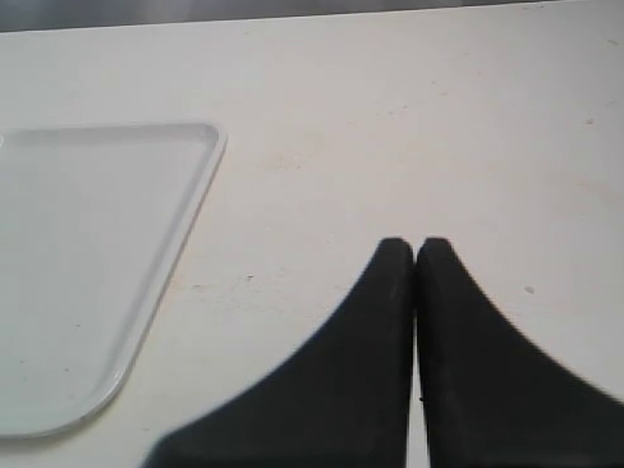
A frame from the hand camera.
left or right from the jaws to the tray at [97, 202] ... left
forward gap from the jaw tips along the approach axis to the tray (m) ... 0.293
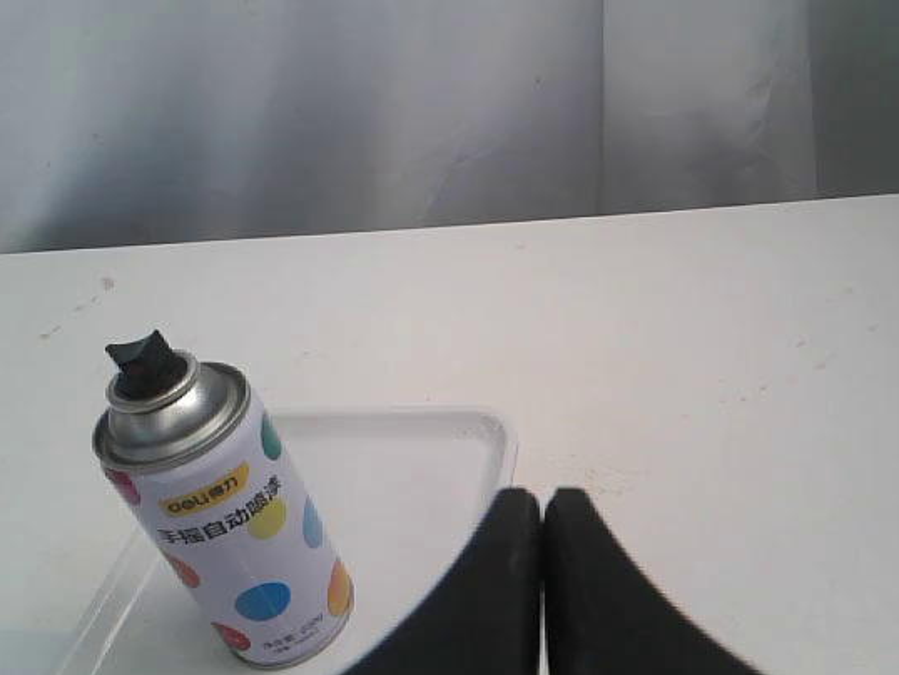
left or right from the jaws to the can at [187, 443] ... left
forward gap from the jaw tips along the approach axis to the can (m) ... 0.168
